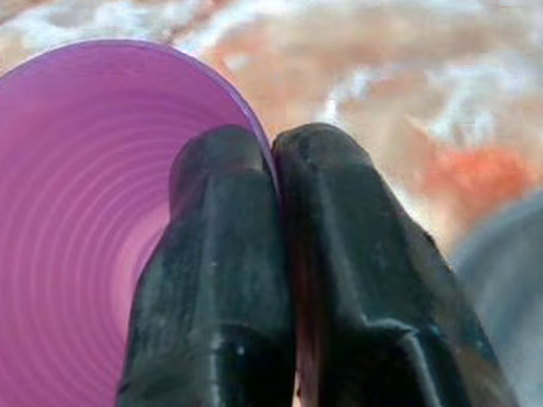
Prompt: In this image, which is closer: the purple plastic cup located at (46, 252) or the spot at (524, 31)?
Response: the purple plastic cup located at (46, 252)

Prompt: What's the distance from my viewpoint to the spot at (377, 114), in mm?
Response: 329 millimetres

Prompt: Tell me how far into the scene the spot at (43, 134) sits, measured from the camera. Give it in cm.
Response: 13.1 centimetres

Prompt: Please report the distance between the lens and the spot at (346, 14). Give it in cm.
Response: 41.4 centimetres

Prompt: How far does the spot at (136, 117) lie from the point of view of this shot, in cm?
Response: 13.2 centimetres

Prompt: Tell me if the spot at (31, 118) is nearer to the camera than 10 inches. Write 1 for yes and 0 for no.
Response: 1

